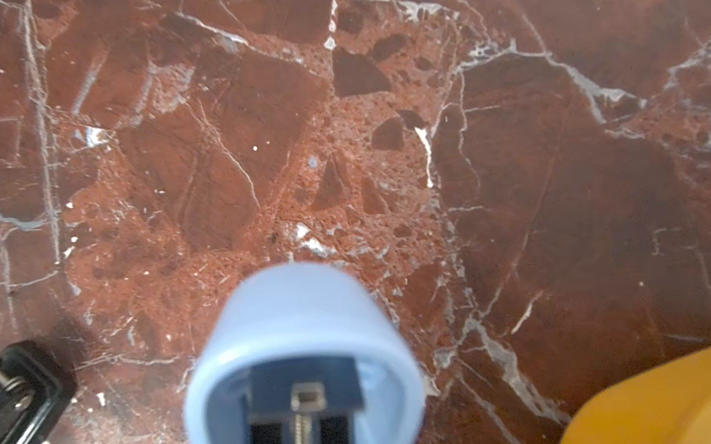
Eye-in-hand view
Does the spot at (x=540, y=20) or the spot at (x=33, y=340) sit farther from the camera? The spot at (x=540, y=20).
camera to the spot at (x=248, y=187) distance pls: About 6.8 inches.
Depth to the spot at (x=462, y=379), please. About 6.3 inches.
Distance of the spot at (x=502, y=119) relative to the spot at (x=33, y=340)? About 8.7 inches.
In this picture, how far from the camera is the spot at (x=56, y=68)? About 7.1 inches.
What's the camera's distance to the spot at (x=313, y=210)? About 6.7 inches.
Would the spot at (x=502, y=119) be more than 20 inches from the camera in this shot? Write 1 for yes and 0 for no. 0
